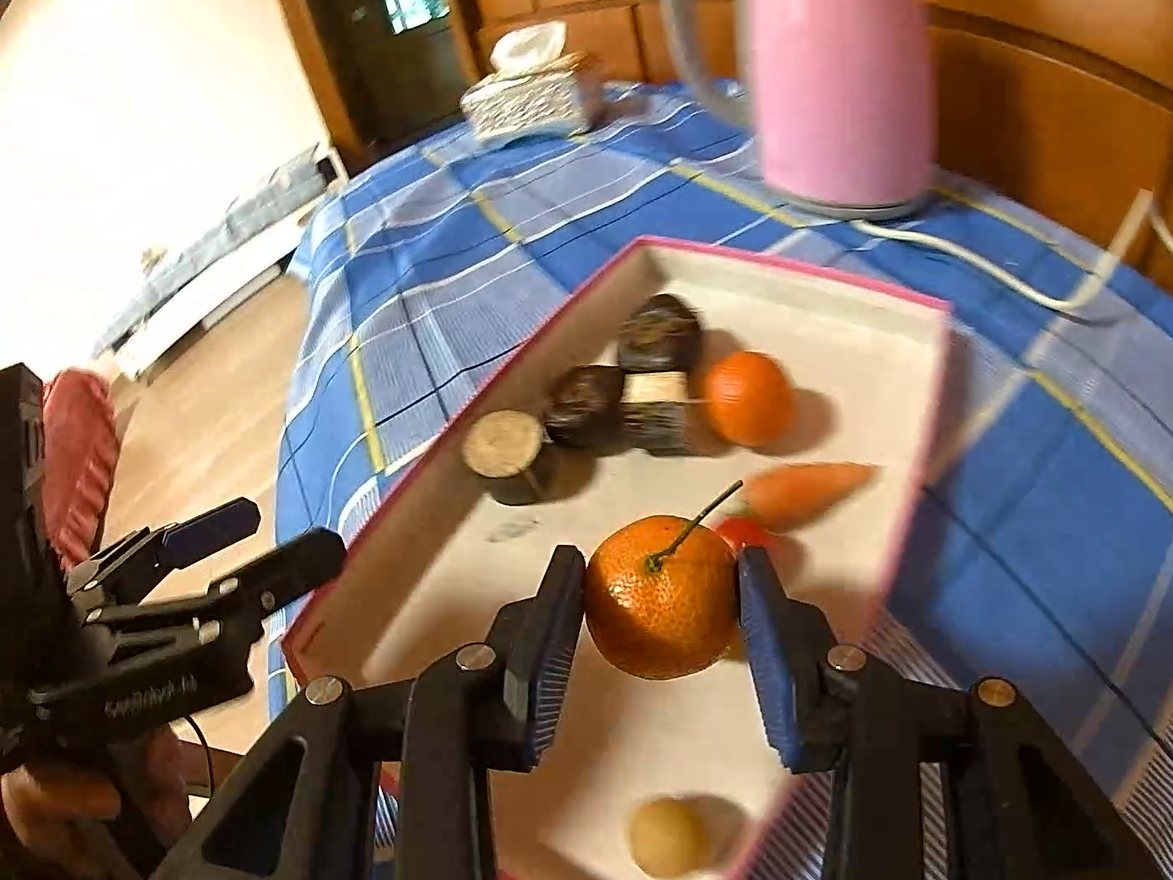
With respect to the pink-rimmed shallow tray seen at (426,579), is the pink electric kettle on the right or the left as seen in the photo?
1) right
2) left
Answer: 1
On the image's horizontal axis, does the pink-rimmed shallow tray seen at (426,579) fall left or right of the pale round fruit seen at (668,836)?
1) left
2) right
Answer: 1
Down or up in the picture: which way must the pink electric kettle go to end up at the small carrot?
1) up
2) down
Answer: 2
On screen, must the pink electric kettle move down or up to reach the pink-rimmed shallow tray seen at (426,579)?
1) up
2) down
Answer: 2
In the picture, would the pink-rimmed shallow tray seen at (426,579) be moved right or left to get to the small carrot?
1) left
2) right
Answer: 2
